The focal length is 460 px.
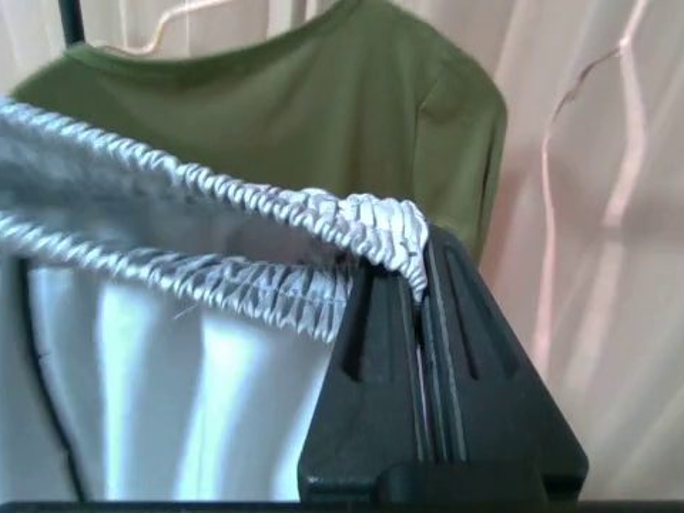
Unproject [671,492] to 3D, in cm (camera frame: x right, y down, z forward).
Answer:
(48.7, 34.9, 63.7)

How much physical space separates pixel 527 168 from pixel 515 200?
41 millimetres

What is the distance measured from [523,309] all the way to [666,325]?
0.543 ft

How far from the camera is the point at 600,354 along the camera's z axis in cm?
57.8

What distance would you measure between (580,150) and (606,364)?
0.968 ft

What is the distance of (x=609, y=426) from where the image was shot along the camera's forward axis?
62.6 cm

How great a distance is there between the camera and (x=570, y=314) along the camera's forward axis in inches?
22.41

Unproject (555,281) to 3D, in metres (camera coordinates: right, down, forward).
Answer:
(0.266, 0.031, 0.556)

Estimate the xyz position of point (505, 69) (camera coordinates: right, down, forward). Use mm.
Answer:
(167, -192, 461)

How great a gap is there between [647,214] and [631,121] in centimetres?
10.4

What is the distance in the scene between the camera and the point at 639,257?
1.626 ft

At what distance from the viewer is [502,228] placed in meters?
0.555

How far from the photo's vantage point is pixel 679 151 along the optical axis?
16.79 inches

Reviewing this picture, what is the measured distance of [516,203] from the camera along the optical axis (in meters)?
0.528

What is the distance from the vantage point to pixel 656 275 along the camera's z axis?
497 mm

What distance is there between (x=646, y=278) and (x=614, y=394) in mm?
188

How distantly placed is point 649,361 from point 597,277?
0.138m

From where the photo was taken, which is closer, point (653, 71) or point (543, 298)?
point (653, 71)

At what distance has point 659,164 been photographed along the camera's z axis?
440mm

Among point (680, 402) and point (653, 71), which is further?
point (680, 402)
